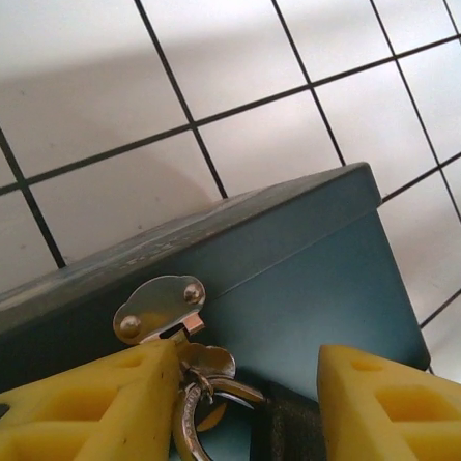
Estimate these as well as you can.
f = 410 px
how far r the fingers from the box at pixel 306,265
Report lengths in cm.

Around 3.5 centimetres

